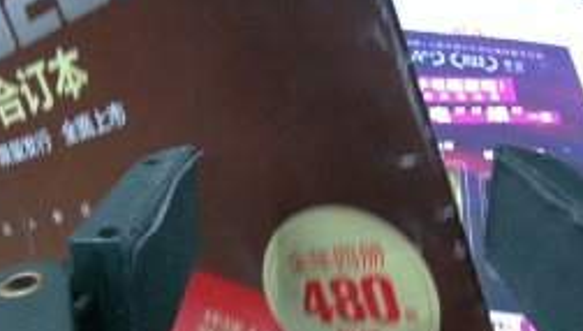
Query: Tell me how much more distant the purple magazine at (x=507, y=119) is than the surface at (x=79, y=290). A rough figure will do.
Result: 21 centimeters
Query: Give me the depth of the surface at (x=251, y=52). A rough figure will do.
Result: 13 centimeters
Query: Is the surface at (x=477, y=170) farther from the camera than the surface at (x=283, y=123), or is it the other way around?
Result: the surface at (x=477, y=170)
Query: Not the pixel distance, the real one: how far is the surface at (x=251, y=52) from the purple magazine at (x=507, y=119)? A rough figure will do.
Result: 20 centimeters
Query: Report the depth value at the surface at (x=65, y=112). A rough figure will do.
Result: 16 centimeters
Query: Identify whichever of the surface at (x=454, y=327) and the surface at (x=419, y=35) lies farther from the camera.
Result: the surface at (x=419, y=35)
